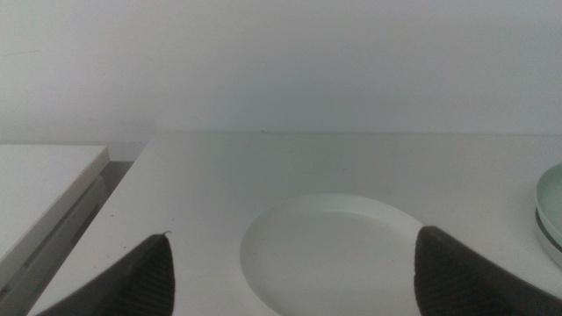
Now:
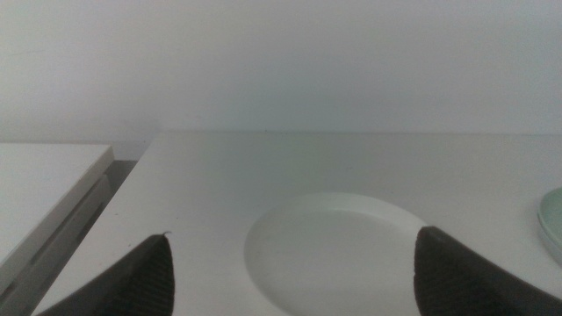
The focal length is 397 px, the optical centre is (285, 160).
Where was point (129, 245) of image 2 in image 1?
[124, 247]
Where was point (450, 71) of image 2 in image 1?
[446, 71]
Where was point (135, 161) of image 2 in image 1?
[131, 161]
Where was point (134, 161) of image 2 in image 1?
[130, 162]
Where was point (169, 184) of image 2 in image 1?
[164, 185]
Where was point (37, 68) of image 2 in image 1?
[31, 68]
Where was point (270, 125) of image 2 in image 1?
[267, 126]
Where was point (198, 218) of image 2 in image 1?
[194, 219]
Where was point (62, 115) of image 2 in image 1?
[57, 116]
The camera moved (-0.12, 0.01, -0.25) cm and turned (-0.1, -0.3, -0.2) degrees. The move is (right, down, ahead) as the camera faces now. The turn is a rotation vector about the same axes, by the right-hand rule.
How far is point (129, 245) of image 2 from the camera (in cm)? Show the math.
Match in image 1: (124, 247)
Lens distortion: small
Corrected for the turn = (124, 247) rotated by (0.1, 0.3, 0.2) degrees = (126, 246)
Parallax in x = 126 − 129 = -3 px, too small to triangulate
Depth by eye ≈ 39.0 cm
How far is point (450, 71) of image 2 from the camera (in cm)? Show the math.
Match in image 1: (446, 71)
Lens distortion: small
Corrected for the turn = (446, 71) rotated by (0.1, 0.3, 0.2) degrees = (449, 71)
Parallax in x = 449 − 450 = -1 px, too small to triangulate
Depth by eye ≈ 60.0 cm
